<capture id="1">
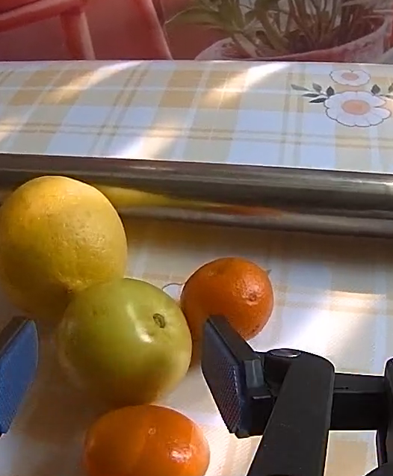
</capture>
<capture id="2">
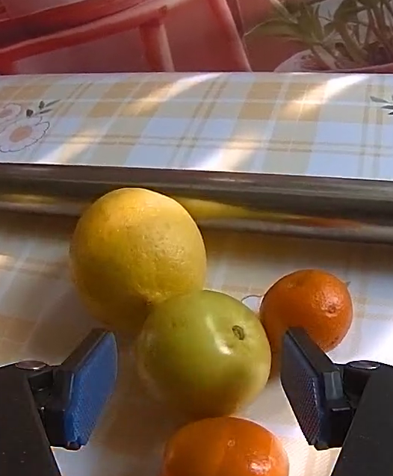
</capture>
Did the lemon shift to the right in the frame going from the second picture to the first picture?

no

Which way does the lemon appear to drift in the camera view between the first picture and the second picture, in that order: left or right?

right

